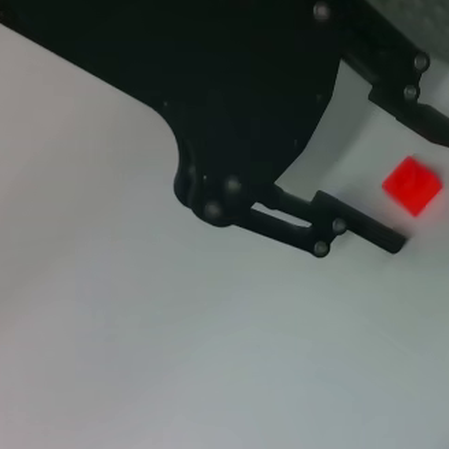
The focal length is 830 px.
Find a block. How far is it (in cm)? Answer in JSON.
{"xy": [414, 185], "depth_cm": 30.3}
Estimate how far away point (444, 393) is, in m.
0.278
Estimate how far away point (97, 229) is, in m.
0.374
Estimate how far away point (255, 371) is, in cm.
31.3
